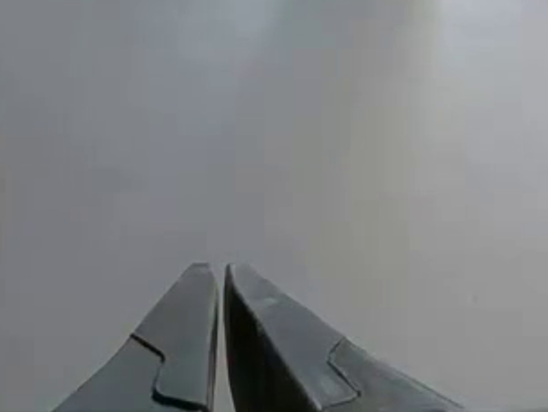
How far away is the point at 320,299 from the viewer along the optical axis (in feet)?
0.941

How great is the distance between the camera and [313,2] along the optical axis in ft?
1.402

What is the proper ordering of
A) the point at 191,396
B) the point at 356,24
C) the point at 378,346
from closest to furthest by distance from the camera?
the point at 191,396, the point at 378,346, the point at 356,24

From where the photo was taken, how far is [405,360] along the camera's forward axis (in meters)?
0.275

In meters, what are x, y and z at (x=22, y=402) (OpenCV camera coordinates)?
(-0.106, 0.083, 0.235)

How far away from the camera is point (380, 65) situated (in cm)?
39.5

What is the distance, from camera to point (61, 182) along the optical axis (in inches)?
11.98

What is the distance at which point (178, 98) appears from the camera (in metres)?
0.353

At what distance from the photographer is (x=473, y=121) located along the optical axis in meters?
0.374

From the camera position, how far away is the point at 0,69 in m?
0.349

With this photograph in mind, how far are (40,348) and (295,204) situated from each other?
14.8cm

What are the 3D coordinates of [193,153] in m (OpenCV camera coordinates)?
(-0.046, -0.029, 0.328)

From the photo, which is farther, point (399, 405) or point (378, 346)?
point (378, 346)

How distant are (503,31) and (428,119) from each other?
112 mm

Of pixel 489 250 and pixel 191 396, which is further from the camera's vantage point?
pixel 489 250

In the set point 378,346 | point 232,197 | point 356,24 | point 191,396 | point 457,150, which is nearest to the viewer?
point 191,396

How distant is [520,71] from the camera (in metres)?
0.408

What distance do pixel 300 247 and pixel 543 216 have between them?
5.22 inches

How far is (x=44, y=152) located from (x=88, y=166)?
0.093ft

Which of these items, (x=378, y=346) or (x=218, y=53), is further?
(x=218, y=53)

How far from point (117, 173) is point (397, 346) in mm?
165

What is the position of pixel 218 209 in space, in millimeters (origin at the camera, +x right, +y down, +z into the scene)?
(-30, 2, 309)

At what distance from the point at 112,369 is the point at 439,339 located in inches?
9.48
